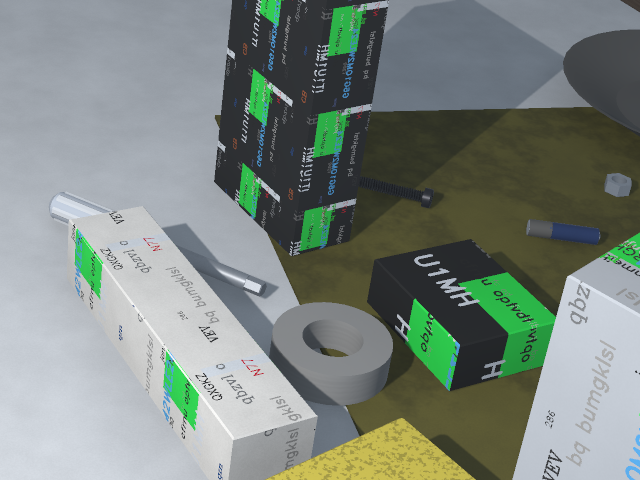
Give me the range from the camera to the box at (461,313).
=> 731 millimetres
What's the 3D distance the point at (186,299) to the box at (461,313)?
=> 146 millimetres
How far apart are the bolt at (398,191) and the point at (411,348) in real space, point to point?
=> 156 millimetres
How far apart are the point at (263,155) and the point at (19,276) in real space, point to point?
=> 157 millimetres
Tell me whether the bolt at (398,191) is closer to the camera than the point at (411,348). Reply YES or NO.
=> NO
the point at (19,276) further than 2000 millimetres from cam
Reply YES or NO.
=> NO
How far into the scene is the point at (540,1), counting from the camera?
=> 1203 millimetres
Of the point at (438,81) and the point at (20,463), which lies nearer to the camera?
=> The point at (20,463)
